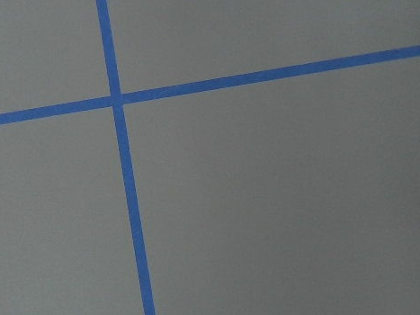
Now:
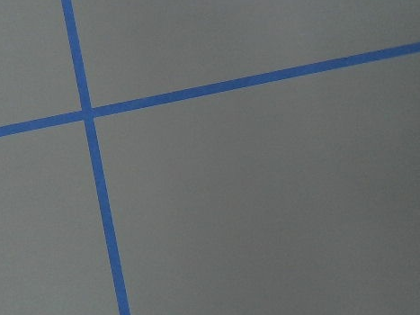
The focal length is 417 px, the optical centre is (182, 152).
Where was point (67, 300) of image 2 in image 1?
[89, 296]
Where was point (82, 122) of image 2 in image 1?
[110, 109]
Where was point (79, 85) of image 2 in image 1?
[109, 68]
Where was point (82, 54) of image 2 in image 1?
[113, 35]
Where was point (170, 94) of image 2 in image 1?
[206, 82]
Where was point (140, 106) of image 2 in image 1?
[173, 94]
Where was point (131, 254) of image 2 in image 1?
[158, 251]
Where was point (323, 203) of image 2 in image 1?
[364, 205]
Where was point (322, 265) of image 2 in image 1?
[360, 271]
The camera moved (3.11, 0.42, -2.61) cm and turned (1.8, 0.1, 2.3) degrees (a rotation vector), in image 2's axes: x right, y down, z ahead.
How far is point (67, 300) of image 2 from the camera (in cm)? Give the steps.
Match in image 1: (89, 296)
Lens distortion: small
With the camera's turn undone = (89, 296) rotated by (-1.8, -0.1, -2.3) degrees = (93, 315)
Shift in x = 93 − 67 = 26 px
Pixels from centre = 93 − 182 = -89 px
Depth = (focal length × move right − pixels from centre × move ahead) / shift = (417 × 3.11 − (-89) × (-2.61)) / 26 = (1296.87 − 232.29) / 26 = 1064.58 / 26 = 40.9 cm
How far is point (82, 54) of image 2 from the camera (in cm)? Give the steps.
Match in image 1: (113, 35)
Lens distortion: small
With the camera's turn undone = (113, 35) rotated by (-1.8, -0.1, -2.3) degrees = (108, 52)
Shift in x = 108 − 82 = 26 px
Pixels from centre = 108 − 182 = -74 px
Depth = (focal length × move right − pixels from centre × move ahead) / shift = (417 × 3.11 − (-74) × (-2.61)) / 26 = (1296.87 − 193.14) / 26 = 1103.73 / 26 = 42.5 cm
